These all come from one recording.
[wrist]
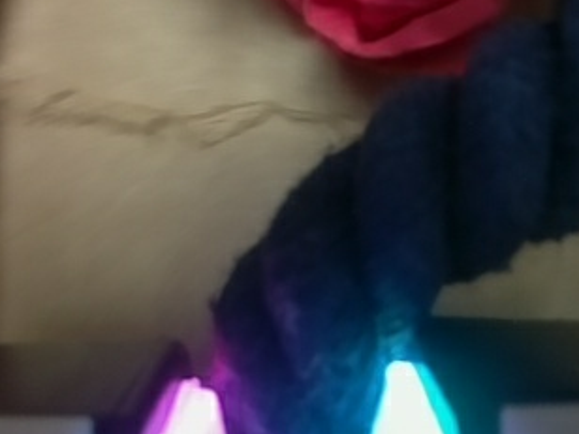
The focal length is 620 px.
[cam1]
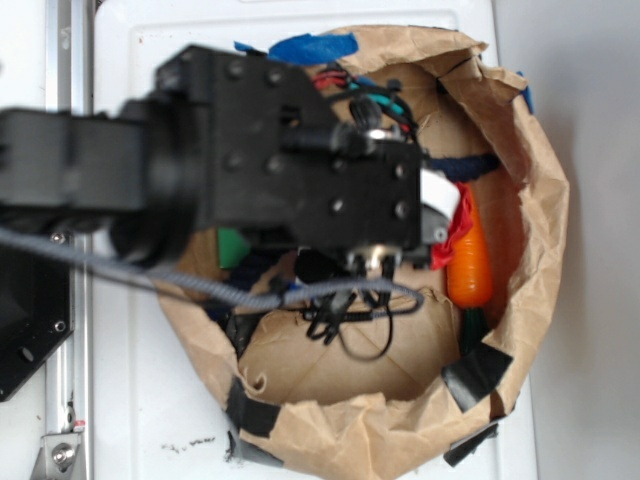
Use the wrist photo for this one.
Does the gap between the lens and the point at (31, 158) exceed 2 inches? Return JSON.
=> {"result": true}
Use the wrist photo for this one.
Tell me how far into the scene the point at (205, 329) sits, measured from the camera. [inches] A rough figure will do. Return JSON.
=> {"result_in": 4}
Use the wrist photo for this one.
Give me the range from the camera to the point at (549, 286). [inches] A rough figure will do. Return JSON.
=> {"result_in": 4}
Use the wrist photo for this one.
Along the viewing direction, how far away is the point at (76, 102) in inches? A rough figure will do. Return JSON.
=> {"result_in": 4}
